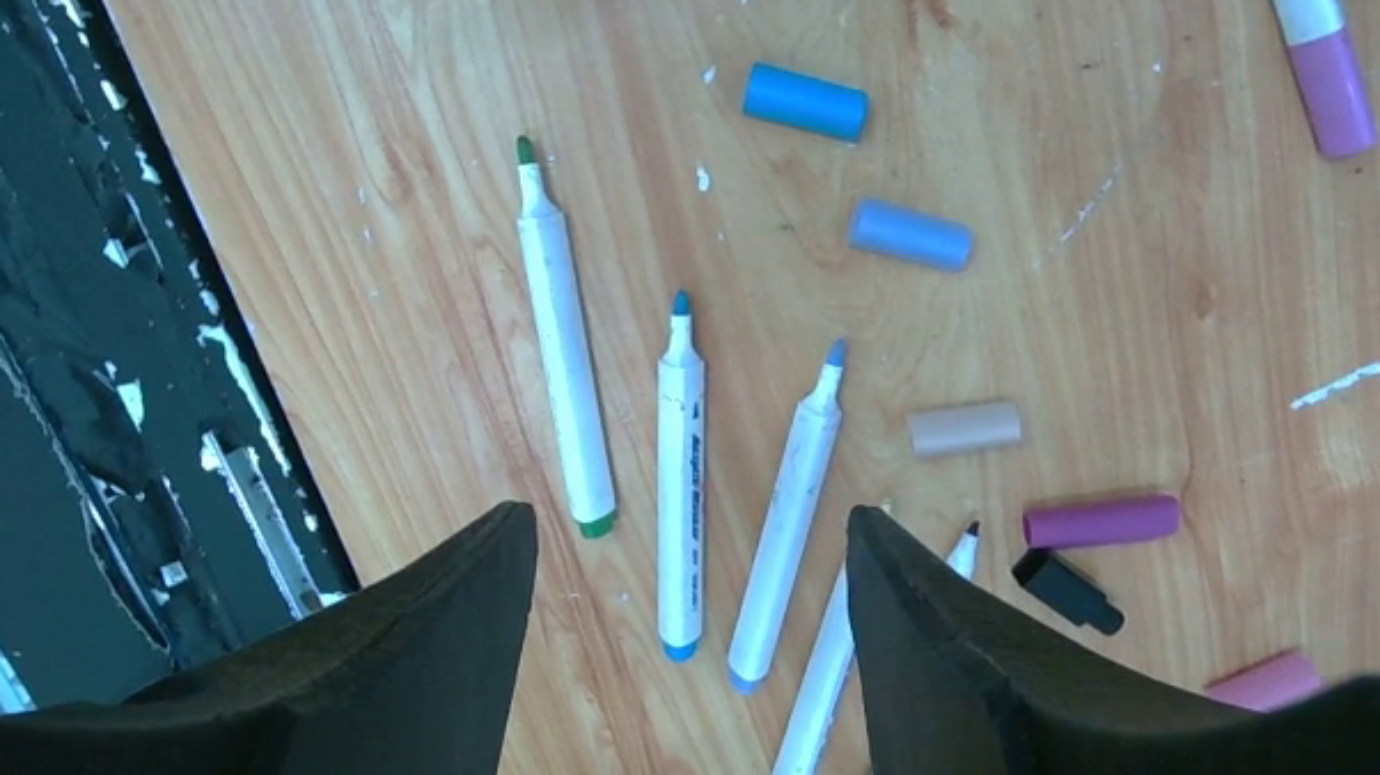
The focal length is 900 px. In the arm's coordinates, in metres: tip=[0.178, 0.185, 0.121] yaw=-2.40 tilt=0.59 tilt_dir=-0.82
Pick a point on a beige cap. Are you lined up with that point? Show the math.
Beige cap: at (991, 425)
Spot straight below the gripper: (706, 380)
Error right in the picture: about 0.078 m
Error up in the picture: about -0.011 m
Picture right, in the arm's axes = (cos(yaw), sin(yaw)) = (cos(-2.40), sin(-2.40)) = (-0.737, -0.675)
Picture up, in the arm's axes = (-sin(yaw), cos(yaw)) = (0.675, -0.737)
Move = error right * picture right + error up * picture up = 0.078 * (-0.737, -0.675) + (-0.011) * (0.675, -0.737) = (-0.065, -0.045) m
Target = tip + move = (0.178, 0.185) + (-0.065, -0.045) = (0.113, 0.140) m
Length of the move = sqrt((-0.065)^2 + (-0.045)^2) = 0.079 m
Lined up (within 0.02 m)? 0.079 >= 0.02, so no
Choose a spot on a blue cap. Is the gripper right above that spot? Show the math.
Blue cap: at (782, 97)
Spot straight below the gripper: (706, 380)
Error right in the picture: about 0.019 m
Error up in the picture: about 0.074 m
Picture right, in the arm's axes = (cos(yaw), sin(yaw)) = (cos(-2.40), sin(-2.40)) = (-0.737, -0.675)
Picture up, in the arm's axes = (-sin(yaw), cos(yaw)) = (0.675, -0.737)
Move = error right * picture right + error up * picture up = 0.019 * (-0.737, -0.675) + 0.074 * (0.675, -0.737) = (0.036, -0.067) m
Target = tip + move = (0.178, 0.185) + (0.036, -0.067) = (0.214, 0.118) m
Length of the move = sqrt(0.036^2 + (-0.067)^2) = 0.076 m
Lined up (within 0.02 m)? 0.076 >= 0.02, so no
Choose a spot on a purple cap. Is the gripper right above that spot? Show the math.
Purple cap: at (1326, 69)
Spot straight below the gripper: (706, 380)
Error right in the picture: about 0.152 m
Error up in the picture: about 0.082 m
Picture right, in the arm's axes = (cos(yaw), sin(yaw)) = (cos(-2.40), sin(-2.40)) = (-0.737, -0.675)
Picture up, in the arm's axes = (-sin(yaw), cos(yaw)) = (0.675, -0.737)
Move = error right * picture right + error up * picture up = 0.152 * (-0.737, -0.675) + 0.082 * (0.675, -0.737) = (-0.057, -0.163) m
Target = tip + move = (0.178, 0.185) + (-0.057, -0.163) = (0.121, 0.022) m
Length of the move = sqrt((-0.057)^2 + (-0.163)^2) = 0.173 m
Lined up (within 0.02 m)? 0.173 >= 0.02, so no
